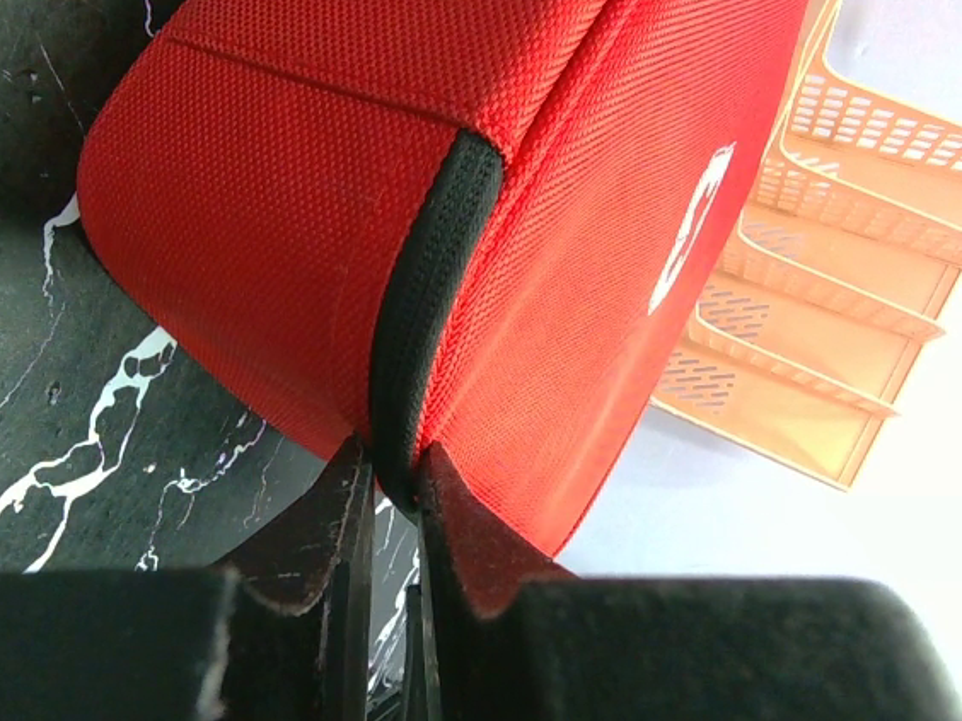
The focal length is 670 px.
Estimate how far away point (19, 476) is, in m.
0.163
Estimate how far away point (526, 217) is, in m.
0.115
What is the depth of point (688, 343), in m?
0.716
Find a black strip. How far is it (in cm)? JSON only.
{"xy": [452, 219], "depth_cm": 10.1}
